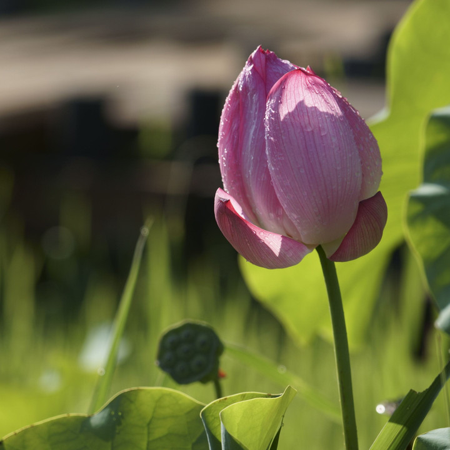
camera-to-point at (428, 174) distance:
0.836m
the veined petal at (251, 142) z-depth:
0.637m
3D distance between the veined petal at (251, 142) and the point at (428, 174):
0.247m
nearer to lens (the point at (211, 379) / the pink lotus flower bud):
the pink lotus flower bud
